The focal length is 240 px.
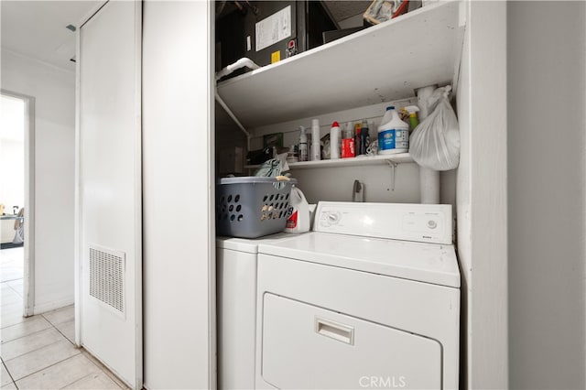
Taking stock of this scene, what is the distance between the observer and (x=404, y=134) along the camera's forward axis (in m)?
1.28

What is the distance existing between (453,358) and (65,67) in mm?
3967

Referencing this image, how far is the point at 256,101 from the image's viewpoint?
1587 mm

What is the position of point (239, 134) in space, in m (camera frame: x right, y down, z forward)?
(-0.46, -0.53, 2.09)

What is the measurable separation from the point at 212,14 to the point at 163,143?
66 cm

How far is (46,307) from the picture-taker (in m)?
2.47

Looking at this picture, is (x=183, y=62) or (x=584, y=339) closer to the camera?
(x=584, y=339)

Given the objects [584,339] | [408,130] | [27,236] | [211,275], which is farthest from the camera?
[27,236]

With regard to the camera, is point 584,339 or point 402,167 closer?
point 584,339

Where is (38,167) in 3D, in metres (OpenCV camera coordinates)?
(-2.59, -0.28, 2.47)

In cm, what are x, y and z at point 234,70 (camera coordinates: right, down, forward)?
(-30, -65, 127)

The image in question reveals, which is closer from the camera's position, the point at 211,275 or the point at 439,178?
the point at 211,275

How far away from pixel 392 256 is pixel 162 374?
1366 millimetres

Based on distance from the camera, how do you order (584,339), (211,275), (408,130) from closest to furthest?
1. (584,339)
2. (211,275)
3. (408,130)

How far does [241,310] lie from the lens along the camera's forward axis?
1.08 m

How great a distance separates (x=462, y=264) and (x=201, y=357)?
1.16m

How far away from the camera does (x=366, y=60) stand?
43.5 inches

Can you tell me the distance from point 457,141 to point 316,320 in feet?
2.99

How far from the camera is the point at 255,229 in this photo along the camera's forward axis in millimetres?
1178

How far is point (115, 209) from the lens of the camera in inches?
58.6

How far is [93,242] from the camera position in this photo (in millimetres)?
1672

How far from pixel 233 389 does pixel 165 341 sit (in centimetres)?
47

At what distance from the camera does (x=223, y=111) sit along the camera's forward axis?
1.57 meters
